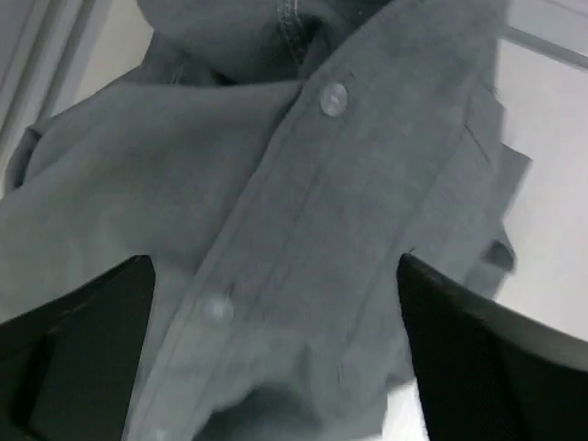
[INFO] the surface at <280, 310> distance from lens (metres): 0.170
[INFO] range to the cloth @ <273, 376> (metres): 0.190
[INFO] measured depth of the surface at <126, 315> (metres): 0.124
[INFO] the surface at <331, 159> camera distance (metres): 0.163
